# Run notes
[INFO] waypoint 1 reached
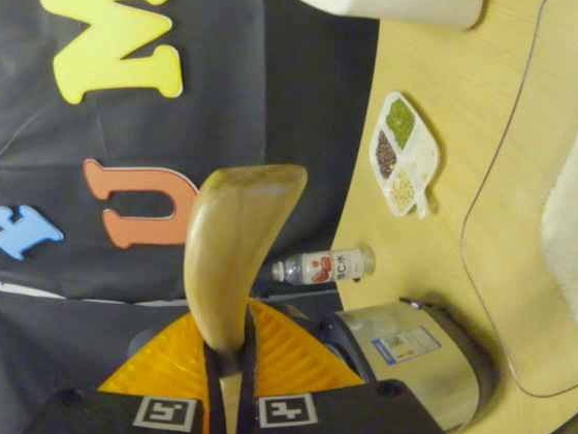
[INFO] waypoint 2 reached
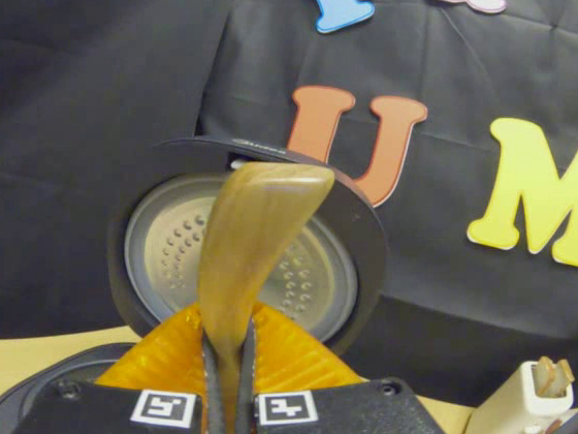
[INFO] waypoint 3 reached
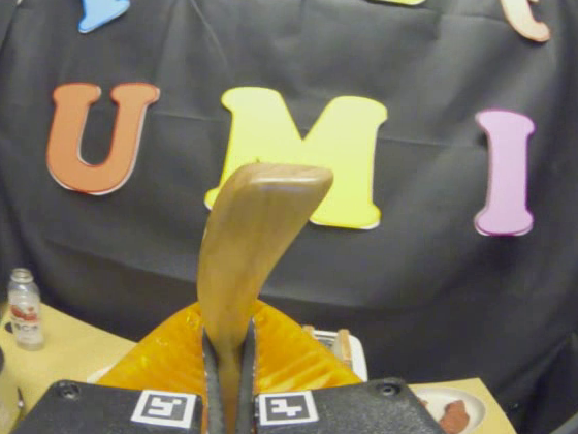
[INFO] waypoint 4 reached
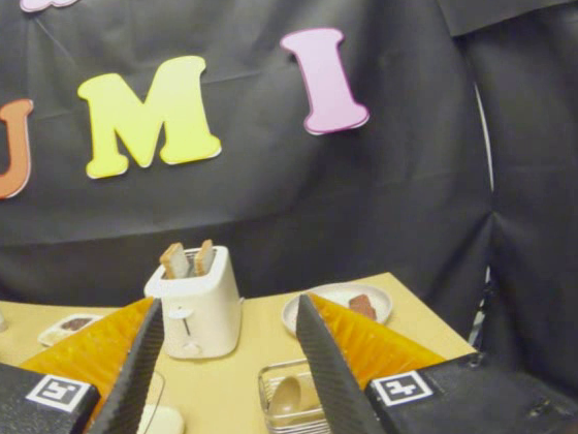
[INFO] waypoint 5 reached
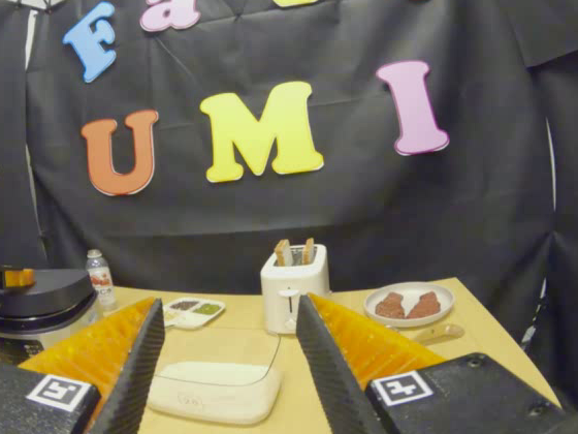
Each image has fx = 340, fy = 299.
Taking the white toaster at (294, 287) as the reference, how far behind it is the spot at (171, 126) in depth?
32.9 cm
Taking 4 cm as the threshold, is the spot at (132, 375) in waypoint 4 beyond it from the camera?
yes
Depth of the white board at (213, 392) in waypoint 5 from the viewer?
35.3 cm
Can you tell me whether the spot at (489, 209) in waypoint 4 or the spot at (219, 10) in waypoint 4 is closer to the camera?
the spot at (219, 10) in waypoint 4
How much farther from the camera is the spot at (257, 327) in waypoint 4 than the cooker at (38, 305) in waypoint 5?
23.0 cm
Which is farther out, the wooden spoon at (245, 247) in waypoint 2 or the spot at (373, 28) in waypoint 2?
the spot at (373, 28) in waypoint 2
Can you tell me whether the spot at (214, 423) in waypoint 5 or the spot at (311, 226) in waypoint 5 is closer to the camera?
the spot at (214, 423) in waypoint 5
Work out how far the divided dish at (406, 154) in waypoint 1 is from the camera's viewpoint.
46.5 cm
